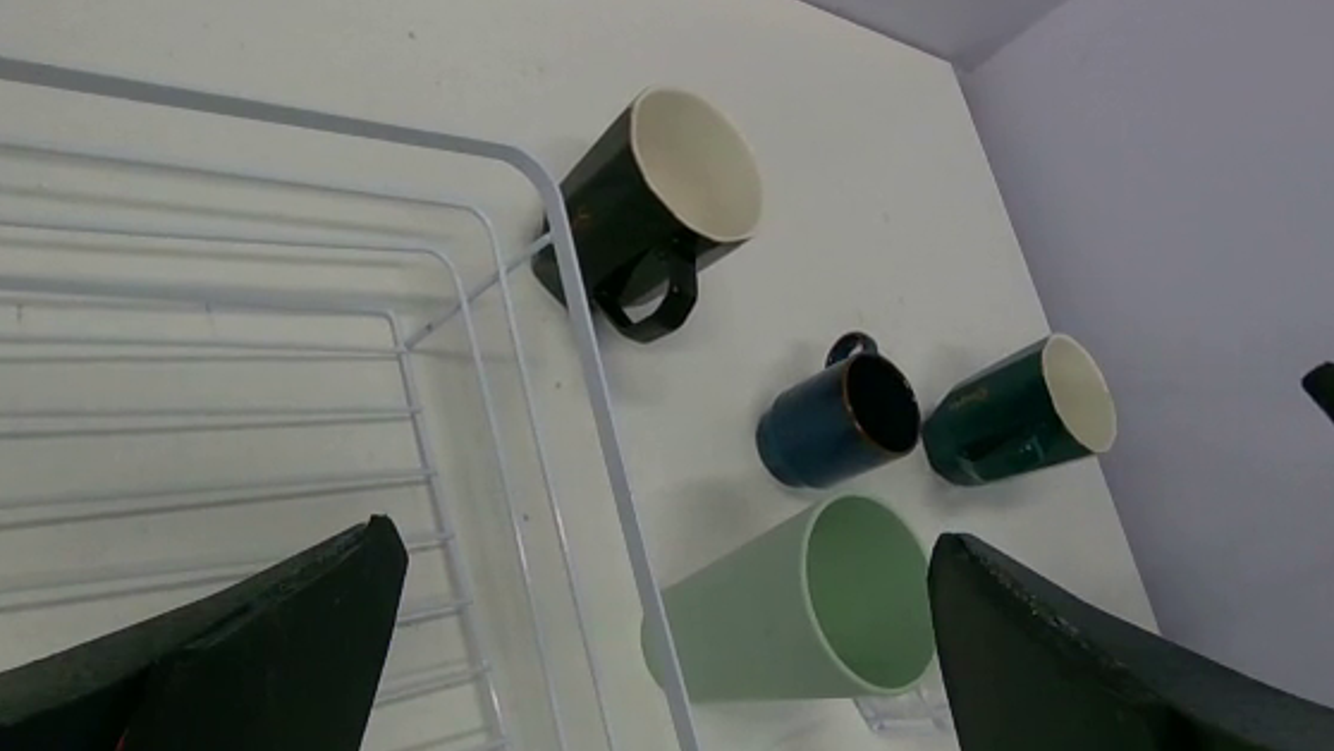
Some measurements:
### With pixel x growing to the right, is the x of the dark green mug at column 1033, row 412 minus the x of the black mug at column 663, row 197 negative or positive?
positive

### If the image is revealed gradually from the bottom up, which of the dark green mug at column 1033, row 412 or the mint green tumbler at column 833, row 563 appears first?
the mint green tumbler

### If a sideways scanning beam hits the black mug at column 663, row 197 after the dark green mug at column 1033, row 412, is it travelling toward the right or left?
left

